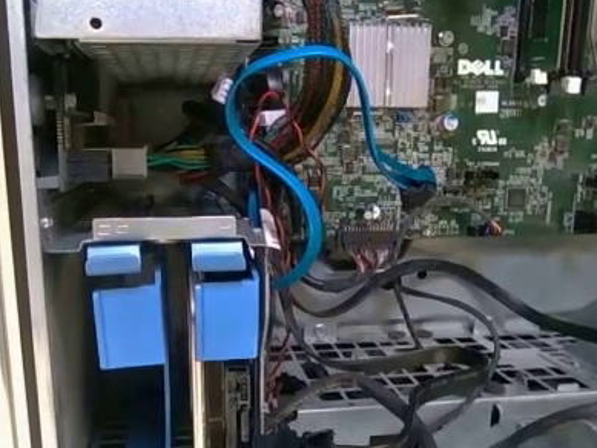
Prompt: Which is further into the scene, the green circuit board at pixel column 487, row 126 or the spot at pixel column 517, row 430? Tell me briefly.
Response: The green circuit board at pixel column 487, row 126, by depth.

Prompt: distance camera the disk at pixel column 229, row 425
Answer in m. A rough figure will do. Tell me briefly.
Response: Somewhere near 0.20m.

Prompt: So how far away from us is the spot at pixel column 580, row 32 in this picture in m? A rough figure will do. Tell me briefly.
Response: Depth: 0.34m.

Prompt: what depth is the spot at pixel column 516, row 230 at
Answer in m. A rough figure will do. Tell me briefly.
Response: Close to 0.37m.

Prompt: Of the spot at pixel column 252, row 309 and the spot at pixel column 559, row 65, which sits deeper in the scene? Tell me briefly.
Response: The spot at pixel column 559, row 65 sits farther back.

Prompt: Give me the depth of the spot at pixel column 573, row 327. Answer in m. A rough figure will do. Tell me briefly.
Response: Maybe 0.33m.

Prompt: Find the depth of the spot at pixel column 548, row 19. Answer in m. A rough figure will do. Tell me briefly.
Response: Around 0.33m.

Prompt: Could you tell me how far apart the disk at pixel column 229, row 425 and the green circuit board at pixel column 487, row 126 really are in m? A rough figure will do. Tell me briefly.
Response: ~0.23m

